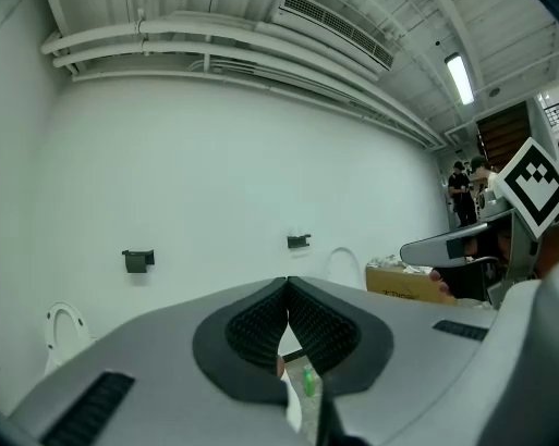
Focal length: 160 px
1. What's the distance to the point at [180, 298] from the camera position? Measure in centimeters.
around 96.2 cm
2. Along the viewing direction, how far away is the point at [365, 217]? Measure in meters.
around 1.677 m
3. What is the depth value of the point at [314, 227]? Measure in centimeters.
around 139.6 cm
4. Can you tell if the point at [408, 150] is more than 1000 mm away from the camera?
yes
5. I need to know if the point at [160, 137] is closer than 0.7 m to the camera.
no
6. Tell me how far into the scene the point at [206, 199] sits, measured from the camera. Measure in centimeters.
around 105.7 cm
